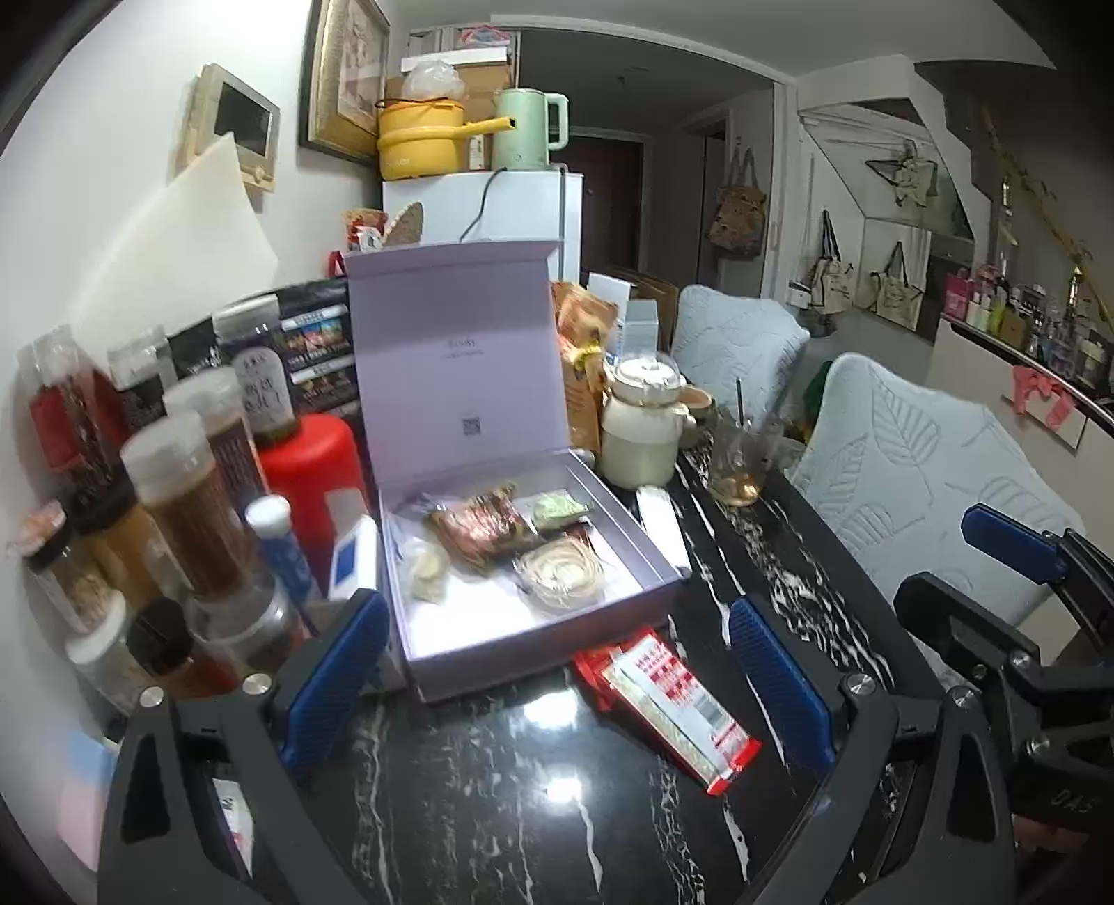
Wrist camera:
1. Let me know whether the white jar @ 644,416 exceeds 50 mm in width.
Yes.
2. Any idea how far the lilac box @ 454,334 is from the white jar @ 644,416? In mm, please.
223 mm.
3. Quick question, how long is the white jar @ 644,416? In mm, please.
163 mm.
